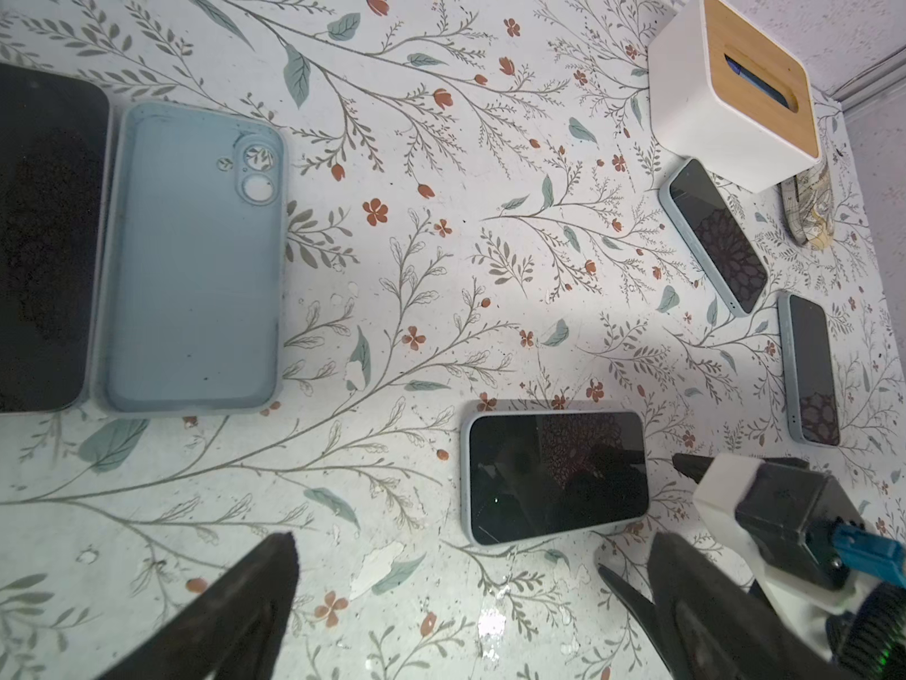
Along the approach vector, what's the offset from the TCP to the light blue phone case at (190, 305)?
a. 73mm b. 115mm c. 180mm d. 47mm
b

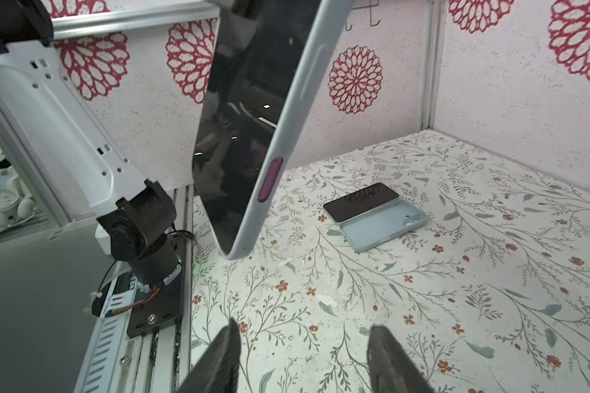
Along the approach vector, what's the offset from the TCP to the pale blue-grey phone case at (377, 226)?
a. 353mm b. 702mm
a

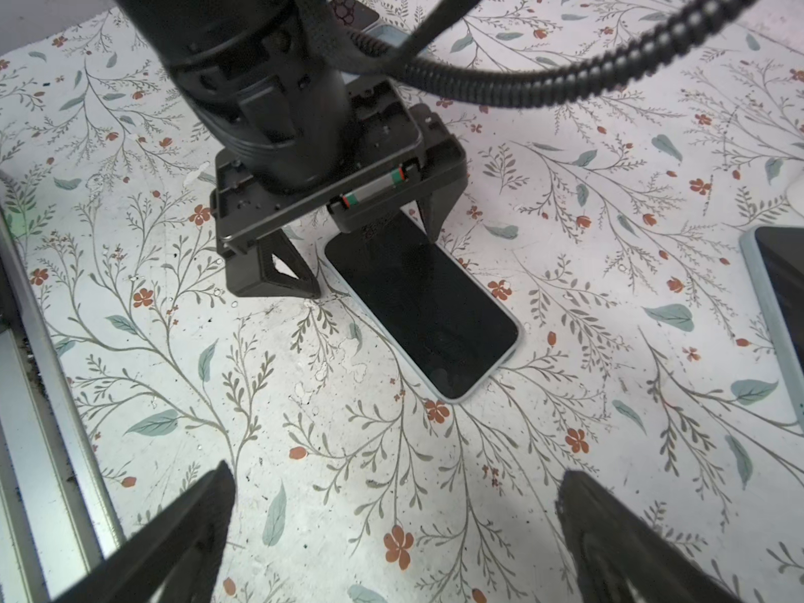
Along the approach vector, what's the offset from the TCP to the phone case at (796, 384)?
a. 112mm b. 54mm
a

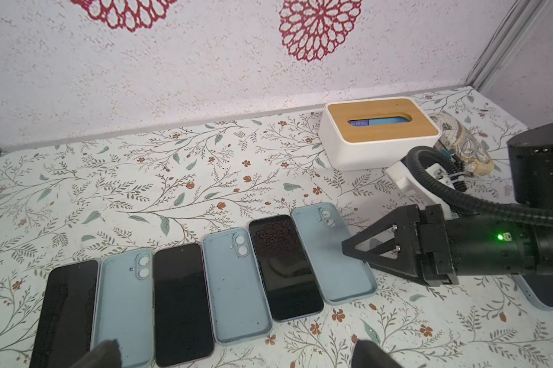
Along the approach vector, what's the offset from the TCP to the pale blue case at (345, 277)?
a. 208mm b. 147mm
a

